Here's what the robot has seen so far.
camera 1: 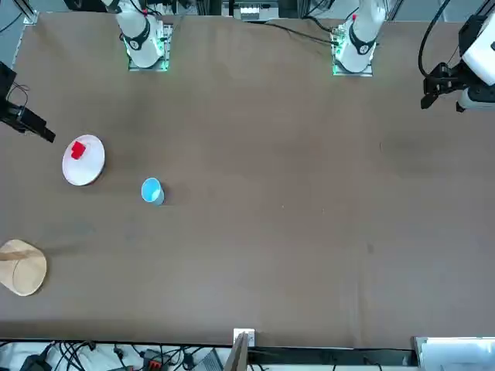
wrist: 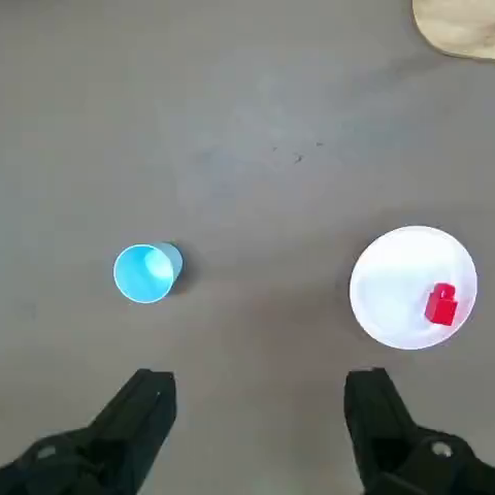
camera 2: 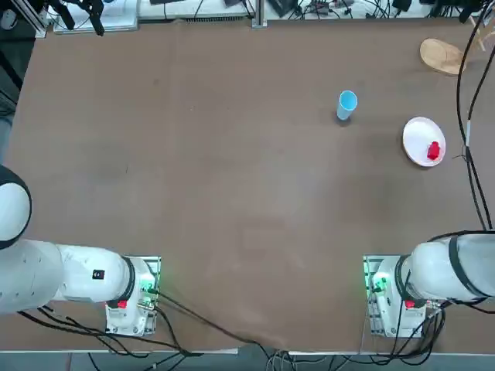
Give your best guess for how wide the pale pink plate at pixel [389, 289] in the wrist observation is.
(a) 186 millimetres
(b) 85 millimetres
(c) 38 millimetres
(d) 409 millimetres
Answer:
(a) 186 millimetres
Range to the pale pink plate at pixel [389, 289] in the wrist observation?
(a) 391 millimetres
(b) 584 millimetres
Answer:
(b) 584 millimetres
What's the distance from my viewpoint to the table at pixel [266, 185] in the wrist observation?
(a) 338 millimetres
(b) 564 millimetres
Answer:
(b) 564 millimetres
